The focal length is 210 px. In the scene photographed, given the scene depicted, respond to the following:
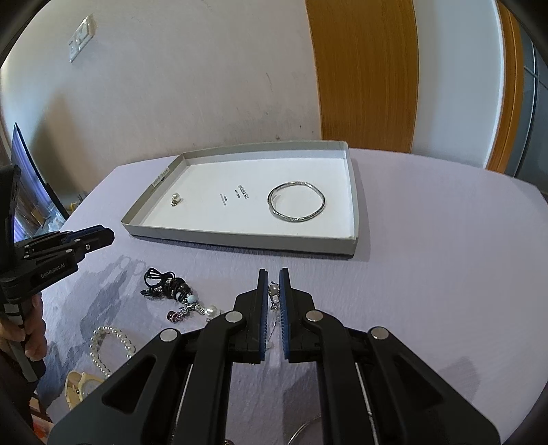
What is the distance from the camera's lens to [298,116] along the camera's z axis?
0.34 metres

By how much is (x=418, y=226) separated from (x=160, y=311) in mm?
287

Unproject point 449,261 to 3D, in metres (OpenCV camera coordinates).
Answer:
(0.180, 0.039, 0.157)

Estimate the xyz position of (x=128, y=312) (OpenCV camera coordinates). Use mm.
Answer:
(-156, 96, 175)

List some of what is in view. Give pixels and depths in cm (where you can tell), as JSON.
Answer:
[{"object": "cream watch", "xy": [81, 387]}, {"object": "silver bangle", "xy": [296, 202]}, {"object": "shallow grey box lid", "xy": [240, 241], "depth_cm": 20.1}, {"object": "pearl bracelet", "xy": [110, 346]}, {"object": "pearl earring", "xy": [175, 199], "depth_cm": 29.0}]

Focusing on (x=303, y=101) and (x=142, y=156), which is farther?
(x=142, y=156)

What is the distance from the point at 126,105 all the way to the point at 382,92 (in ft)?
1.84

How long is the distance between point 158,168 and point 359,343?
0.49 meters

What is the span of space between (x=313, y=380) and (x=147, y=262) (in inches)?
8.63

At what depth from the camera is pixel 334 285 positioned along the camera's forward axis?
170 mm

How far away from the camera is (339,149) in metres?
0.30

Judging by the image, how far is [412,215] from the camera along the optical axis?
0.21 metres

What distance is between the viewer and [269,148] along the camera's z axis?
12.89 inches

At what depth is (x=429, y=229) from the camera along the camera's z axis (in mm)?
189

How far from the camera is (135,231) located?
9.67 inches

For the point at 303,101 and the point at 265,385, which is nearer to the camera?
the point at 265,385

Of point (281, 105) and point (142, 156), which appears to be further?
point (142, 156)

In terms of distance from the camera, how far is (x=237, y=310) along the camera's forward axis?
7.9 centimetres
